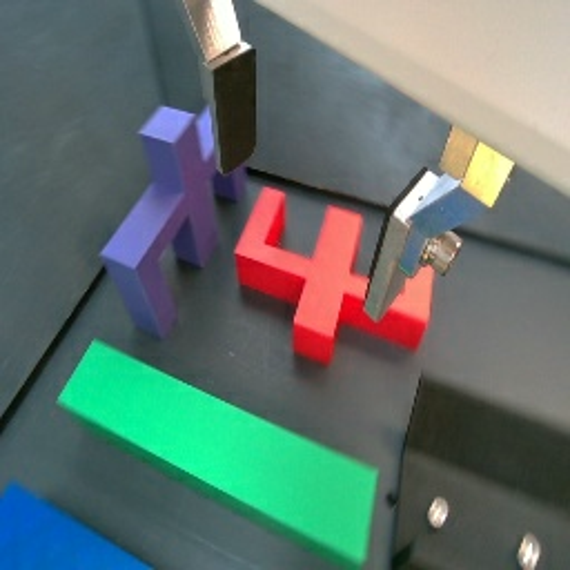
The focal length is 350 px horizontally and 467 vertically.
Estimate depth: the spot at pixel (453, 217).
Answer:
102mm
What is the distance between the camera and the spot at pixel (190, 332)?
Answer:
286mm
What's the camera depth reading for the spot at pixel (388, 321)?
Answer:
265mm
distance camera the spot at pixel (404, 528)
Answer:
210mm
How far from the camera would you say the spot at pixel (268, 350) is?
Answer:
277mm
